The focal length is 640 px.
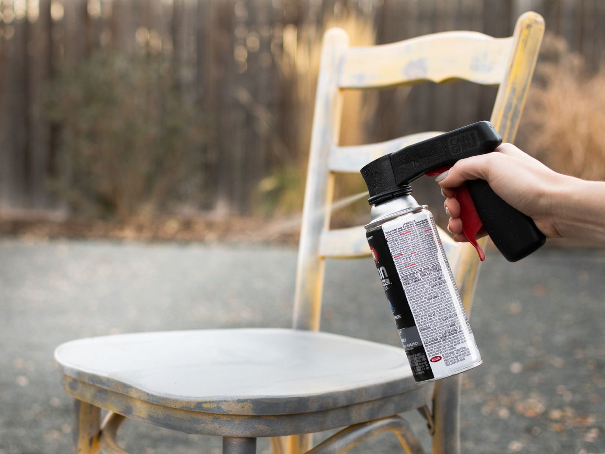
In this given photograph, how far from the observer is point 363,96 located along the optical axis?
4924 millimetres

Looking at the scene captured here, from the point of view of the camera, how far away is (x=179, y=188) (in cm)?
528

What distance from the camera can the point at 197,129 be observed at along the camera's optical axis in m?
5.31

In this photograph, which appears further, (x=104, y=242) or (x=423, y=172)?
(x=104, y=242)

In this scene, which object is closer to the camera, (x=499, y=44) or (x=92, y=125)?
(x=499, y=44)

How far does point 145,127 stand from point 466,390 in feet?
11.5

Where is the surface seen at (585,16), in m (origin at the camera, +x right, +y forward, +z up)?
(2.29, 5.21, 1.70)

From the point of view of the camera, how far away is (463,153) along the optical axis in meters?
0.65

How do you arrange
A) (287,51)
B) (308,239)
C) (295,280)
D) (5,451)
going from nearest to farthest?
(308,239) → (5,451) → (295,280) → (287,51)

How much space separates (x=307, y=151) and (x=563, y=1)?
2.43 meters

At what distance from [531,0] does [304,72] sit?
6.49 feet

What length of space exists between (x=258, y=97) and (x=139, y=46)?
111cm

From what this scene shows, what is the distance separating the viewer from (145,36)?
5.55 meters

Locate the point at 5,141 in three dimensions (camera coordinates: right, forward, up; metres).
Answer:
(-2.61, 5.62, 0.75)

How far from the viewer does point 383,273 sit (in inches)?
26.9

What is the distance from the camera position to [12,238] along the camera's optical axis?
4608 mm

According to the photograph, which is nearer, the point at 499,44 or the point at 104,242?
the point at 499,44

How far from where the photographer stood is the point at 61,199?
5.55 m

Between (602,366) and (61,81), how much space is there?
4.45m

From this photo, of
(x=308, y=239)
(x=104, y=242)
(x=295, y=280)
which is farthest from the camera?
(x=104, y=242)

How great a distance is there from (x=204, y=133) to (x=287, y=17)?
1.22 m

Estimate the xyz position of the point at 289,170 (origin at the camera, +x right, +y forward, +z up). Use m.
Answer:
(-0.10, 5.02, 0.44)

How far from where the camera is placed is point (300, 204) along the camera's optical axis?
4832 millimetres
